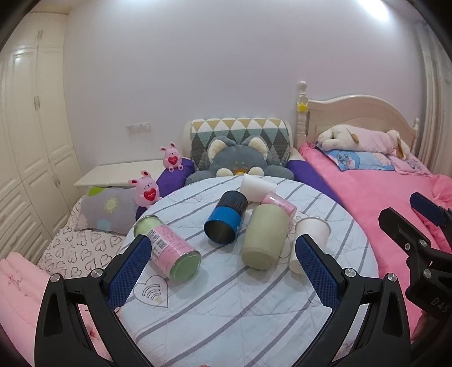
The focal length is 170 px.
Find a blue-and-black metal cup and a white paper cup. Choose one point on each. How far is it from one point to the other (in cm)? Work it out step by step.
Blue-and-black metal cup: at (223, 223), depth: about 30.9 cm
White paper cup: at (254, 187), depth: about 41.2 cm
Difference across the image: about 9.8 cm
Depth difference = 41.2 - 30.9 = 10.3 cm
Total distance = sqrt(difference across the image^2 + depth difference^2) = sqrt(9.8^2 + 10.3^2) = 14.2 cm
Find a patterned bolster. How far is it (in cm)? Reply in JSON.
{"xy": [272, 130], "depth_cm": 108.5}
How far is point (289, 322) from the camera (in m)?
0.18
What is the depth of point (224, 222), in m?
0.31
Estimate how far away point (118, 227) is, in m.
0.90
